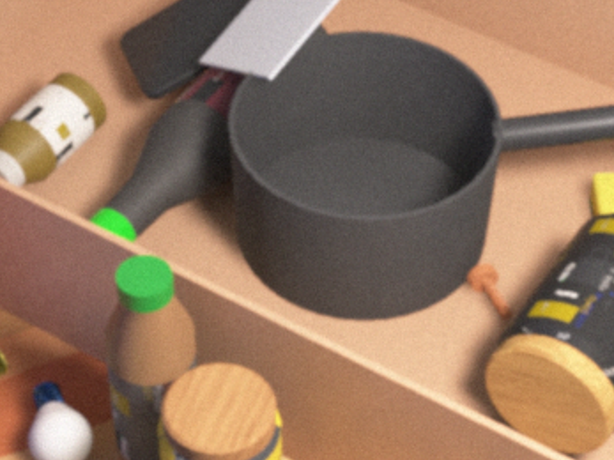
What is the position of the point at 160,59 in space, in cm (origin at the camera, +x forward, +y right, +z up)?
(124.7, -10.0, 11.6)

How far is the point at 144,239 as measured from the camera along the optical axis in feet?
3.89

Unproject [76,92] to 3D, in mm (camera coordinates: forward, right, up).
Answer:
(1219, -153, 91)

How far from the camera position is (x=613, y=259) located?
105.9 centimetres

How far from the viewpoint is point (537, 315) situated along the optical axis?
3.402 feet

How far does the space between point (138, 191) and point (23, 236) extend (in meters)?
0.10

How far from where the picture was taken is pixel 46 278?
1.09 m

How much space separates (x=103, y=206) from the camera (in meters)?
1.21

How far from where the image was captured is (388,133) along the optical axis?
4.075 feet

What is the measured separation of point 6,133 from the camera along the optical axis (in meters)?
1.19

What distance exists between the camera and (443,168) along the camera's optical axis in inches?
48.37
